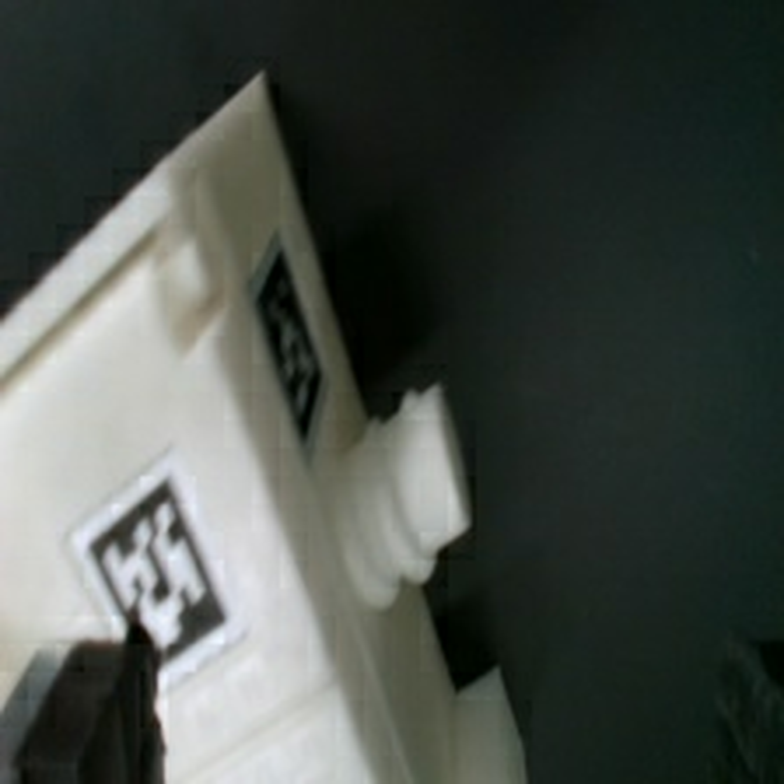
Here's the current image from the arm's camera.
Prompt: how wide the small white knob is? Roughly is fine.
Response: 1in.

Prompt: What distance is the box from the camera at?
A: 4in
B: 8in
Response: A: 4in

